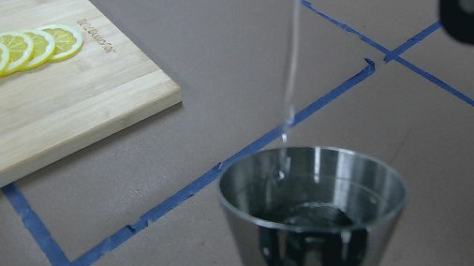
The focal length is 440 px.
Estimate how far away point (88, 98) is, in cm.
38.5
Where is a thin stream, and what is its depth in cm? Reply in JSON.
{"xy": [294, 36], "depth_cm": 51.4}
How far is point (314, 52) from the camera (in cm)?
50.1
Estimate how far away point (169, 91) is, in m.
0.404
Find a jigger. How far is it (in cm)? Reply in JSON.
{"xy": [311, 243], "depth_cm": 9.9}
